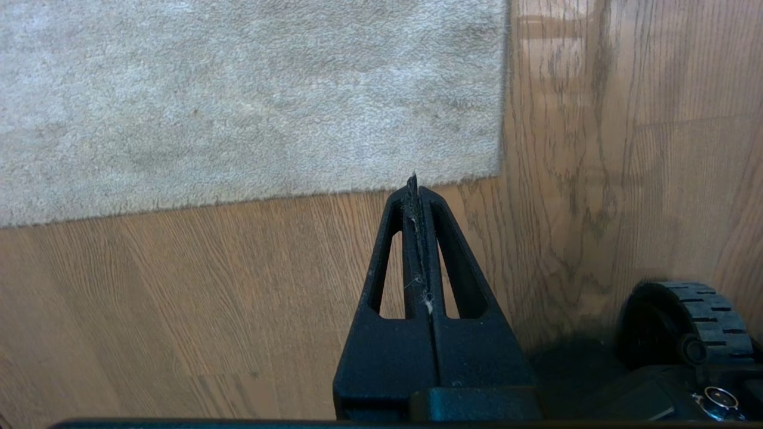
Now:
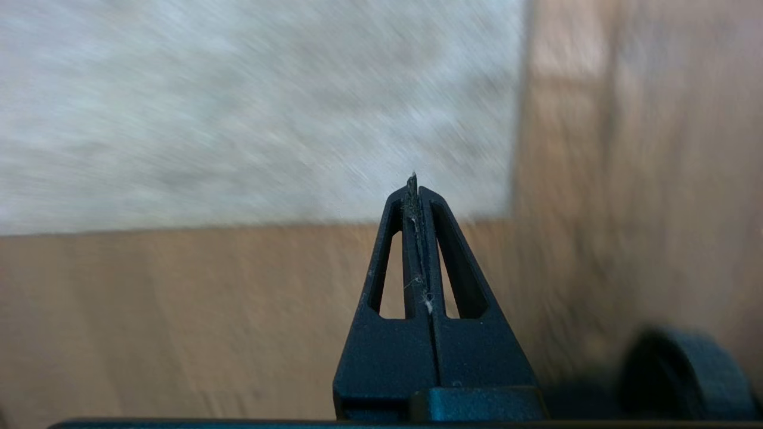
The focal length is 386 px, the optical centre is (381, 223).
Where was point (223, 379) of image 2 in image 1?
[219, 362]
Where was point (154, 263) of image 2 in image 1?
[135, 248]
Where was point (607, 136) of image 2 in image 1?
[598, 82]
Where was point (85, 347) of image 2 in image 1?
[74, 339]
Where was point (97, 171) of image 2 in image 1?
[63, 155]
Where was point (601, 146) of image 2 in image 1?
[592, 94]
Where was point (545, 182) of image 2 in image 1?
[535, 136]
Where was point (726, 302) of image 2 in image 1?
[724, 250]
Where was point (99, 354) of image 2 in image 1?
[90, 346]
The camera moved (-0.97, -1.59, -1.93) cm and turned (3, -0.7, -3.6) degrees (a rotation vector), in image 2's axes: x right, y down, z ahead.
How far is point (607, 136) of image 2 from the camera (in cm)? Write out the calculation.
In image 1: (598, 82)
Lens distortion: small
Without the rotation = (598, 82) rotated by (-3, 0.7, 3.6) degrees = (608, 117)
Disparity in y = 117 - 136 = -19 px
Pixels from centre = 117 - 223 = -106 px
Depth = (focal length * move down - pixels from centre * move ahead) / disparity = (386 * (-1.59) - (-106) * (-1.93)) / (-19) = (-613.74 - 204.58) / (-19) = -818.32 / (-19) = 43.1 cm
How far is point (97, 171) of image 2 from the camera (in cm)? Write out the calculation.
In image 1: (63, 155)
Lens distortion: small
Without the rotation = (63, 155) rotated by (-3, 0.7, 3.6) degrees = (78, 157)
Disparity in x = 78 - 97 = -19 px
Pixels from centre = 78 - 381 = -303 px
Depth = (focal length * move right - pixels from centre * move ahead) / disparity = (386 * (-0.97) - (-303) * (-1.93)) / (-19) = (-374.42 - 584.79) / (-19) = -959.21 / (-19) = 50.5 cm
